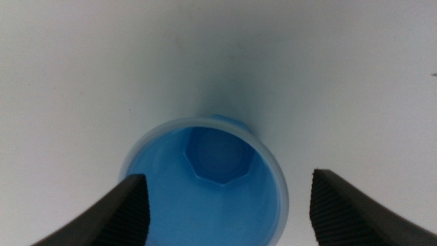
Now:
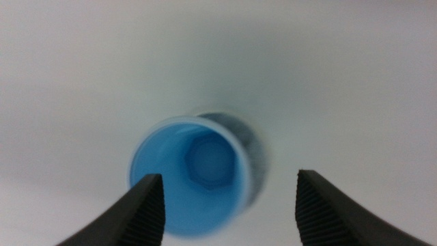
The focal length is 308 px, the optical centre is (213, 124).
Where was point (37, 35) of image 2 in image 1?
out of view
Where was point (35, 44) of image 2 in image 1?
out of view
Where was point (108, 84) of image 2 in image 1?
out of view
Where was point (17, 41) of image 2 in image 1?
out of view
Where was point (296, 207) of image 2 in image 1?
on the gripper
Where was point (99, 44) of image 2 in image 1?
out of view
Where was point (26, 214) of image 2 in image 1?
out of view
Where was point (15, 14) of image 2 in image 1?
out of view
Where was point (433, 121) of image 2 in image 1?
out of view
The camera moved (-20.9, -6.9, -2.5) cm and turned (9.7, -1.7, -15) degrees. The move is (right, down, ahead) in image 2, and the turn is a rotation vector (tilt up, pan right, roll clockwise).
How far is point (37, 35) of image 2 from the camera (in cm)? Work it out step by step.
Same point in image 1: out of view, so can't triangulate
Estimated depth: about 25.5 cm
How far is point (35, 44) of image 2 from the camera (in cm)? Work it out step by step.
Same point in image 1: out of view, so can't triangulate
Estimated depth: about 25.6 cm
